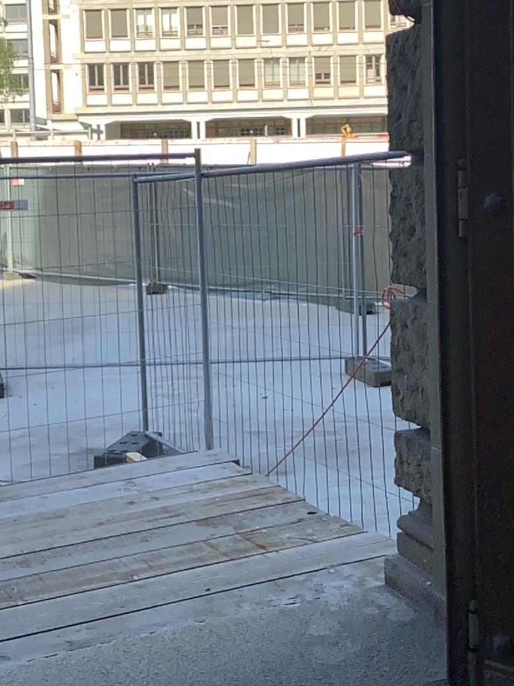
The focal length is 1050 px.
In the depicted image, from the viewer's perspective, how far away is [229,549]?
4.59m

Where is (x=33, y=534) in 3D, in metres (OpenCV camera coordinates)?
(-1.00, 0.85, 4.83)

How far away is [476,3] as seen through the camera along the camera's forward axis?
9.54ft

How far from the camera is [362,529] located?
4781 mm

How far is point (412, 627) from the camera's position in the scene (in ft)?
12.3

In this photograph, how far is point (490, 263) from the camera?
9.84 feet

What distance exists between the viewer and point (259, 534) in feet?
15.6

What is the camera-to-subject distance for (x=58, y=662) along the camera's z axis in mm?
3578

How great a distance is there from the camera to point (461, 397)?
3.12m

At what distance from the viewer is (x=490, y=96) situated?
9.56 feet
